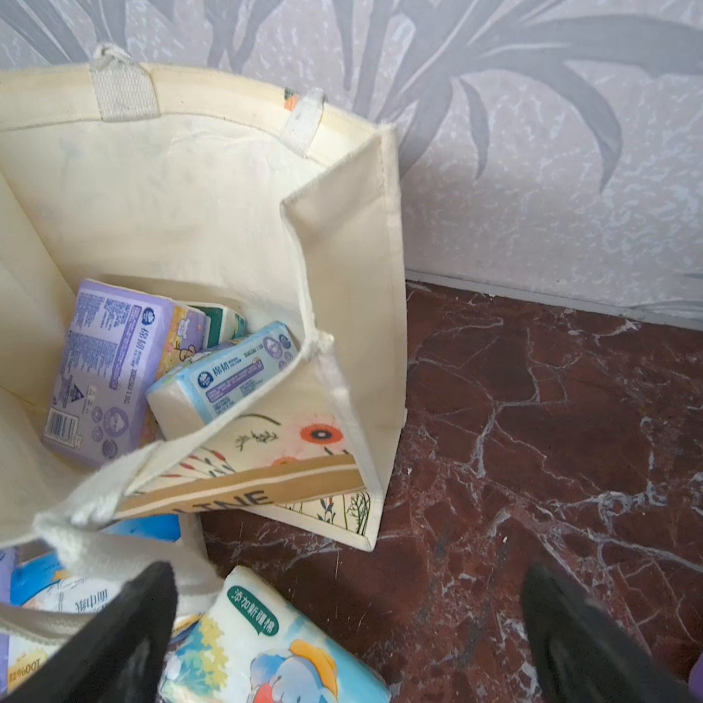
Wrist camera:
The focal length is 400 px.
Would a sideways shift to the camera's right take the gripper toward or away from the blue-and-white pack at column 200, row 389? away from
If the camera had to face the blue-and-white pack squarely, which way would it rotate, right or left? left
